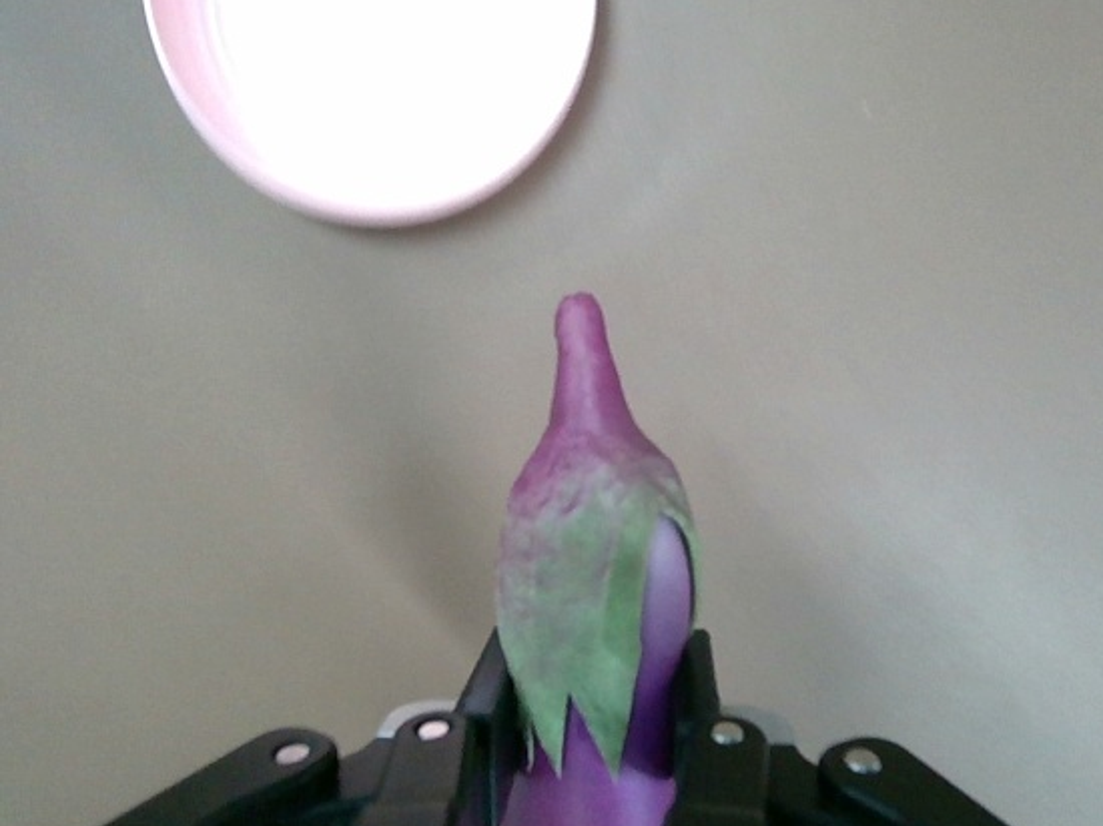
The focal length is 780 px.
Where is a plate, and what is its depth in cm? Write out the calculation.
Pixel: (376, 69)
Edge pixels: (165, 73), (582, 73)
Span in pixels = 582 − 165 = 417 px
Real span ≈ 18.4 cm
Depth = focal length × real span ÷ span in pixels = 780 × 18.4 ÷ 417 = 34.4 cm
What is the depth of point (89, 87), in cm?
36.4
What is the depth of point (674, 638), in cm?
13.2
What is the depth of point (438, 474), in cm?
39.0
